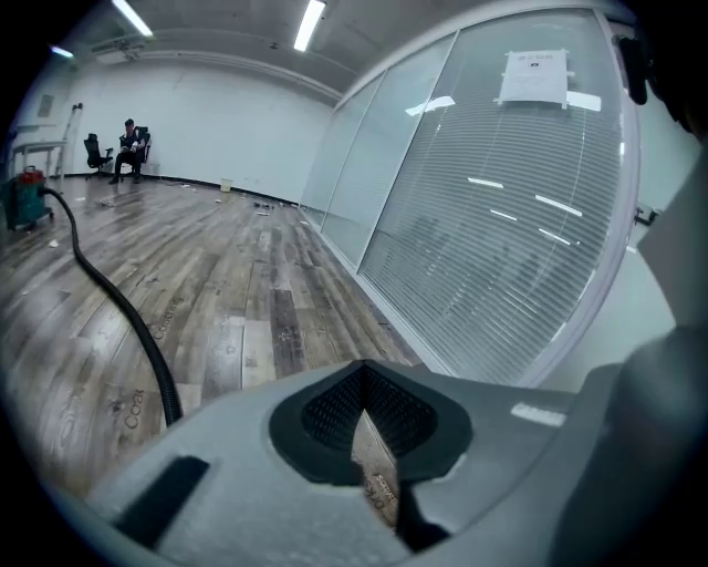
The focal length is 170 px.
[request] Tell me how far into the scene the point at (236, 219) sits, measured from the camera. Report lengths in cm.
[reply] 141.4 centimeters.
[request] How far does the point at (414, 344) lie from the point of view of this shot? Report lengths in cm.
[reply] 75.4 centimeters.
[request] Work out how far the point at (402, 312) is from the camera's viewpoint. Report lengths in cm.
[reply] 88.9 centimeters.
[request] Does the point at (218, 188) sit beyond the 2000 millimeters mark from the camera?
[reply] Yes.
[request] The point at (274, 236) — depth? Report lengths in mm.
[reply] 1412 millimeters.
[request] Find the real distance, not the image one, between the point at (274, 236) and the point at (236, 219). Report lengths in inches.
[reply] 20.5 inches.
